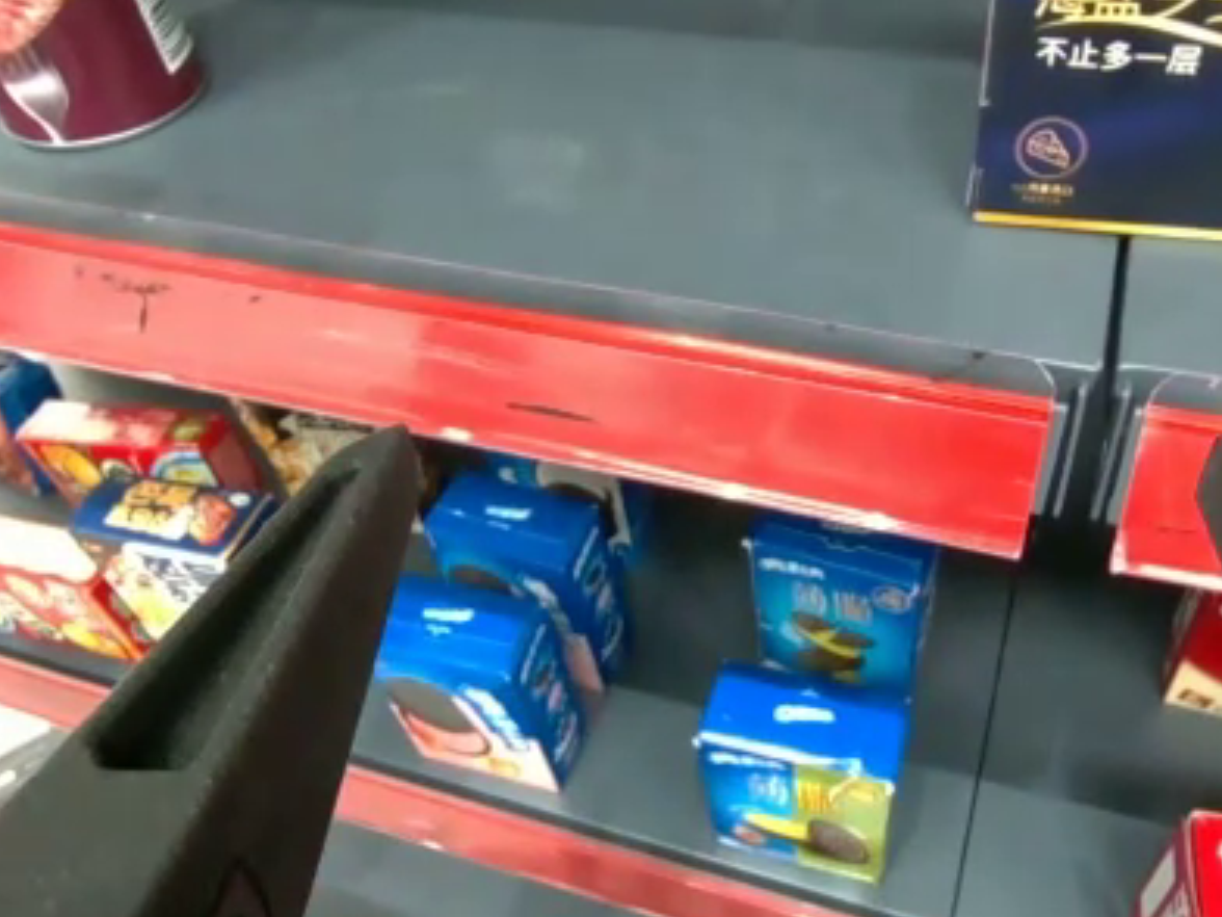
Question: In this image, is the dark blue cracker box near (799, 743) narrower than 6.1 in?
Answer: Yes

Question: Report the point-to-point distance between the red shelf lip near (868, 447) and the dark blue cracker box near (799, 743).
Answer: 10.3 in

Question: How far is the dark blue cracker box near (799, 743) from where the picture was taken?
Answer: 19.1 in

